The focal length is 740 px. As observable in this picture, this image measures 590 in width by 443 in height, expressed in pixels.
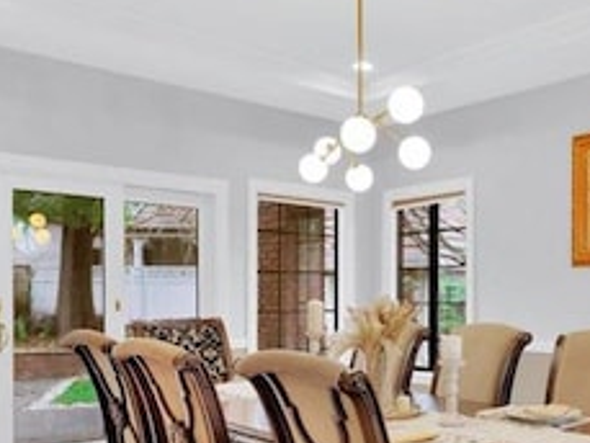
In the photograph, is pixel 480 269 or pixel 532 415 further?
pixel 480 269

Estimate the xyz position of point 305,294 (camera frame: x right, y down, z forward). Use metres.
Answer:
(0.11, 0.60, 5.92)

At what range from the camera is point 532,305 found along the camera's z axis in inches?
190

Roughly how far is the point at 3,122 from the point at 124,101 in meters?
0.74

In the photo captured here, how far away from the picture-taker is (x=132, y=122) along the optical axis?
511 cm

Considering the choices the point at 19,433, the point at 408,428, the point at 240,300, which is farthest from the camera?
the point at 240,300

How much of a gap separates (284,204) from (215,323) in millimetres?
1793

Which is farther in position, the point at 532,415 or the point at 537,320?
the point at 537,320

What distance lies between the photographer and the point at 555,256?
4.70 m

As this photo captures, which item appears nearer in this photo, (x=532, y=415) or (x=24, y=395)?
(x=532, y=415)

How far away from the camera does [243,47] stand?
4.71 m

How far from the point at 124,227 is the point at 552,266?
281 centimetres

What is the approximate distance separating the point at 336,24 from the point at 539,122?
1.58m

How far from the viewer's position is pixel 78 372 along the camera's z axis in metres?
4.85

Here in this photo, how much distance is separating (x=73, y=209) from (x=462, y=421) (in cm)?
317

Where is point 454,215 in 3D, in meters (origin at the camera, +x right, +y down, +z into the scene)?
(1.24, -0.04, 5.56)

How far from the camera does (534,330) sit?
4.78 metres

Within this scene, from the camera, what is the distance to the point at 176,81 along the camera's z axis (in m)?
5.19

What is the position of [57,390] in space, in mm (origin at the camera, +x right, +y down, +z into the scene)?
(-1415, 1060, 4770)

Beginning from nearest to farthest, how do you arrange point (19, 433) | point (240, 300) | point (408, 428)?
point (408, 428) < point (19, 433) < point (240, 300)

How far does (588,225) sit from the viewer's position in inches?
176

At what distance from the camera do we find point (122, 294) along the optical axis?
4.99m

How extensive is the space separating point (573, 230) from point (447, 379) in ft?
8.02
